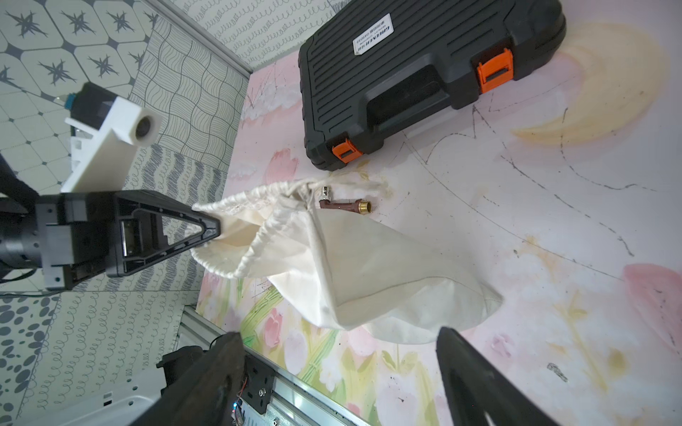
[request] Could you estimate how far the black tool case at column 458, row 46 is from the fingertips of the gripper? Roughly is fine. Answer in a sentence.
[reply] The black tool case at column 458, row 46 sits 35cm from the gripper's fingertips.
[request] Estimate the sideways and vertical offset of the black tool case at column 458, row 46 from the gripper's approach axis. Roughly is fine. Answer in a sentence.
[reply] In the gripper's own frame, pointing the fingers straight at the black tool case at column 458, row 46 calls for a shift of 15cm to the right and 12cm up.
